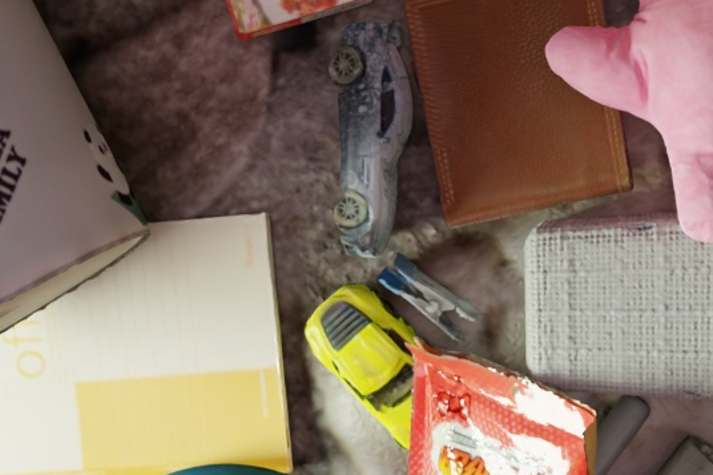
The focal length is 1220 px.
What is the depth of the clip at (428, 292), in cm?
64.3
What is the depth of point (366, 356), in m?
0.631
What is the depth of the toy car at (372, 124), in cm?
62.1
